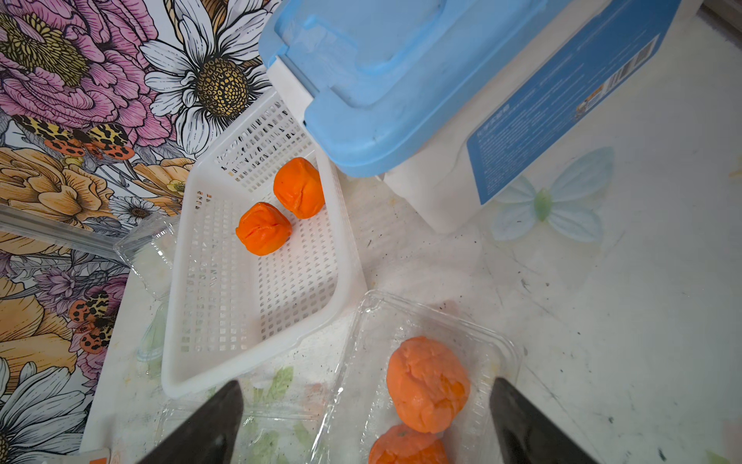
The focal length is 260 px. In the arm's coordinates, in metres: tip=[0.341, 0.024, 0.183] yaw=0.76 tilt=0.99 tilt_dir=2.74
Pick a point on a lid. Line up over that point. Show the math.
Lid: at (390, 63)
Where the gripper would land: (454, 376)
Offset right in the image ≈ 0.015 m (measured parallel to the ground, though from here the point appears left of the landing spot)
Offset up in the image ≈ 0.151 m
Image right, in the arm's axes = (cos(yaw), sin(yaw)) = (cos(0.76), sin(0.76)) = (0.725, 0.689)
Image up, in the arm's axes = (-sin(yaw), cos(yaw)) = (-0.689, 0.725)
Move = offset right × image right + offset up × image up = 0.015 × (0.725, 0.689) + 0.151 × (-0.689, 0.725) = (-0.093, 0.120) m
New position = tip + move = (0.341, 0.024) + (-0.093, 0.120) = (0.248, 0.144) m
Distance to move = √((-0.093)² + 0.120²) = 0.152 m
Lined up already (within 0.02 m)? 0.152 ≥ 0.02, so no
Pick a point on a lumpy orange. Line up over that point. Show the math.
Lumpy orange: at (429, 384)
Where the gripper would land: (454, 376)
Offset right in the image ≈ -0.016 m
Offset up in the image ≈ -0.004 m
Image right, in the arm's axes = (cos(yaw), sin(yaw)) = (cos(0.76), sin(0.76)) = (0.725, 0.689)
Image up, in the arm's axes = (-sin(yaw), cos(yaw)) = (-0.689, 0.725)
Move = offset right × image right + offset up × image up = -0.016 × (0.725, 0.689) + (-0.004) × (-0.689, 0.725) = (-0.009, -0.014) m
New position = tip + move = (0.341, 0.024) + (-0.009, -0.014) = (0.332, 0.010) m
Distance to move = √((-0.009)² + (-0.014)²) = 0.017 m
Lined up already (within 0.02 m)? 0.017 < 0.02, so yes
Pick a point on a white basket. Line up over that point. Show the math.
White basket: at (248, 302)
Where the gripper would land: (454, 376)
Offset right in the image ≈ -0.302 m
Offset up in the image ≈ 0.084 m
Image right, in the arm's axes = (cos(yaw), sin(yaw)) = (cos(0.76), sin(0.76)) = (0.725, 0.689)
Image up, in the arm's axes = (-sin(yaw), cos(yaw)) = (-0.689, 0.725)
Move = offset right × image right + offset up × image up = -0.302 × (0.725, 0.689) + 0.084 × (-0.689, 0.725) = (-0.277, -0.147) m
New position = tip + move = (0.341, 0.024) + (-0.277, -0.147) = (0.064, -0.123) m
Distance to move = √((-0.277)² + (-0.147)²) = 0.314 m
Lined up already (within 0.02 m)? 0.314 ≥ 0.02, so no
